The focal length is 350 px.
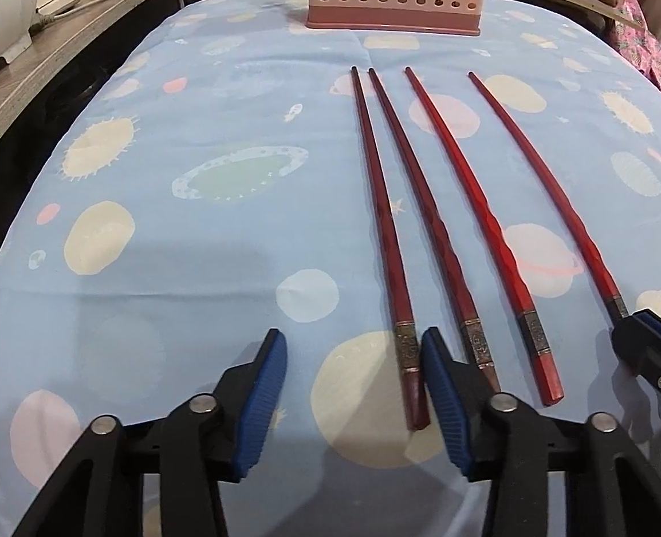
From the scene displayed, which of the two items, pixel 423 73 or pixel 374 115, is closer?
pixel 374 115

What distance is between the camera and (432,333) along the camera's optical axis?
4.53 inches

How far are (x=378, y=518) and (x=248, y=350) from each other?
0.08 meters

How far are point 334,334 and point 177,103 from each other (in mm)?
203

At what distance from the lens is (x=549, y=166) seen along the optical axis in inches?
7.00

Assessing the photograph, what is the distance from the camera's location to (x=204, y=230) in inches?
6.27

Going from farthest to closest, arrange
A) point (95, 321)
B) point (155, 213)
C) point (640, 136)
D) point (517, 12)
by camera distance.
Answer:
point (517, 12) → point (640, 136) → point (155, 213) → point (95, 321)

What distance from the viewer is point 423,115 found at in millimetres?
202

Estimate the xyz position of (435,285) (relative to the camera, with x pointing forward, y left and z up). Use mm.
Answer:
(141, -43, -7)

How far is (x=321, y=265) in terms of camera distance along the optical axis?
14.8 cm

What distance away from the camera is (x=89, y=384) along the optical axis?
0.390ft

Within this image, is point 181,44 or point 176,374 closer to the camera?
point 176,374

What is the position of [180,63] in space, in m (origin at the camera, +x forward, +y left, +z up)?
(0.260, 0.140, 0.183)

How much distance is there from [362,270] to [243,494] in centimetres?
10.0

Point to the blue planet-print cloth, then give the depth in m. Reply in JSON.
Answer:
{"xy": [213, 273], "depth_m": 0.147}

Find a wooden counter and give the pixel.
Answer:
(7, 90)

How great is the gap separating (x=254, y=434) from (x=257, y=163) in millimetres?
142

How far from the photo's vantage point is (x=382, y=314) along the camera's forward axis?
13.5 centimetres

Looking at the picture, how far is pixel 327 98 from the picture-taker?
0.21 metres
